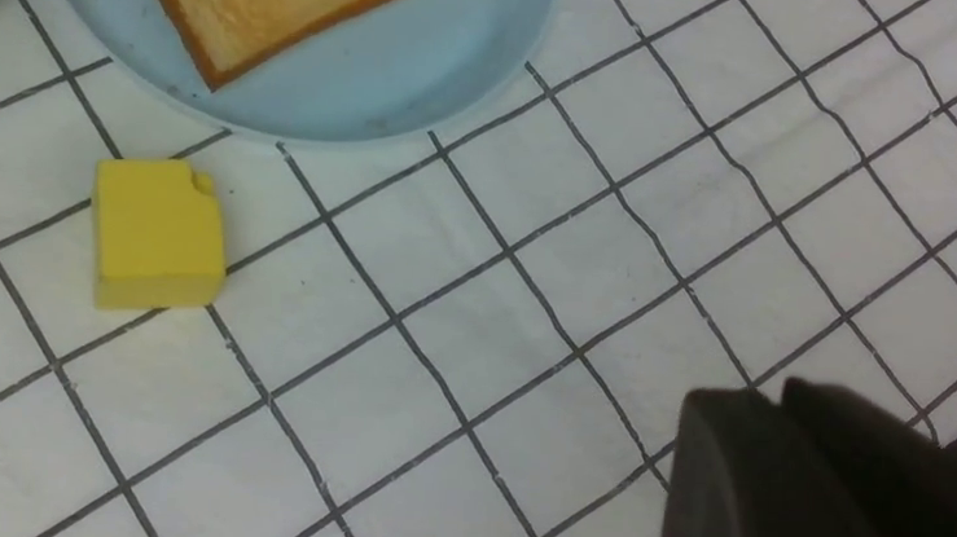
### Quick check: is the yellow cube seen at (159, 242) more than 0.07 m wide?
No

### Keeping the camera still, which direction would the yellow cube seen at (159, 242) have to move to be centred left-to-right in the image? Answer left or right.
Right

